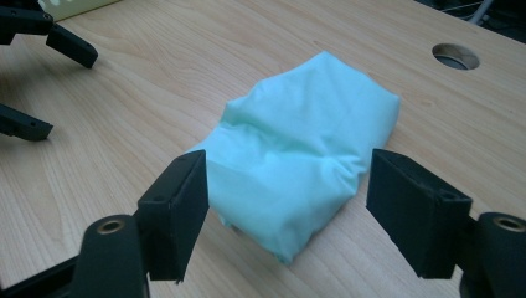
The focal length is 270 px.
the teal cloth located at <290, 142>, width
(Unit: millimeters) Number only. 100
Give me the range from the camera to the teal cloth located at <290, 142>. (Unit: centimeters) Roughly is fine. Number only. 19
